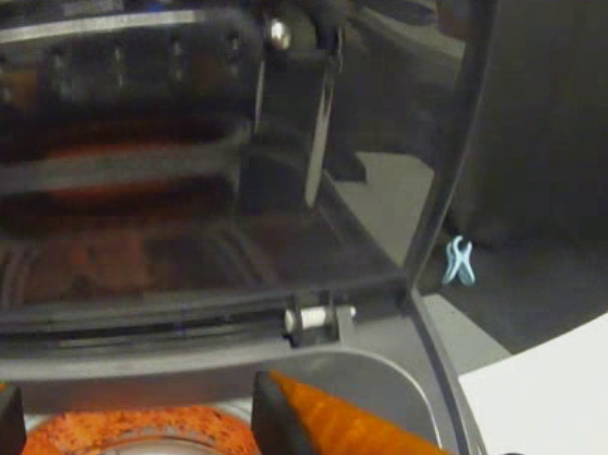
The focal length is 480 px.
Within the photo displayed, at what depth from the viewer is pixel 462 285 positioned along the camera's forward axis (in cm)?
136.0

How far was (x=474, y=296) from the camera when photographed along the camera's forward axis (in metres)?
1.354

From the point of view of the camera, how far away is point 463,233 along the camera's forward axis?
1254mm

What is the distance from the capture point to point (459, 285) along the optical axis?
1.369m

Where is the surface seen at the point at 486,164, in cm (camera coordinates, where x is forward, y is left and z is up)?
(106.0, -43.9, 15.0)

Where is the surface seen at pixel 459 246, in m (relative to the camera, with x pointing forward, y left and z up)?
(1.299, -0.444, -0.067)

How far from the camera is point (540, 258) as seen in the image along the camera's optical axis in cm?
115.6

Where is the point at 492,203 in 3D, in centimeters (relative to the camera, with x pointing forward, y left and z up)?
(116.4, -49.3, 5.6)

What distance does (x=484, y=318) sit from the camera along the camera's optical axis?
135.0 cm

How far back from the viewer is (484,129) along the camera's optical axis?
0.979 metres

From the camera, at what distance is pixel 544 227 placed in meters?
1.117

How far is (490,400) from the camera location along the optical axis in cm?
38.8
